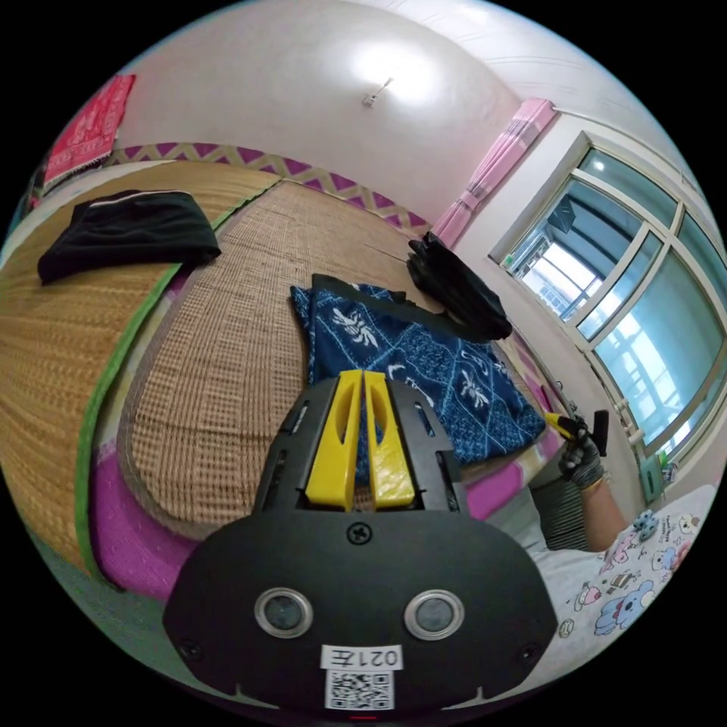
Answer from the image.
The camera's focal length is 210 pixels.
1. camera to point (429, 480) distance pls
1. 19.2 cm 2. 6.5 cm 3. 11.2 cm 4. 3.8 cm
2
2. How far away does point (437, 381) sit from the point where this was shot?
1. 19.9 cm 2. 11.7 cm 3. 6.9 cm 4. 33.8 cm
4
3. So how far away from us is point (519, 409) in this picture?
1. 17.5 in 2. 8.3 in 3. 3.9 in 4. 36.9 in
1
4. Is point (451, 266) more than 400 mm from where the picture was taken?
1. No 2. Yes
2
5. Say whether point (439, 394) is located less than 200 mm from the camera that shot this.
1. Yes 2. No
2
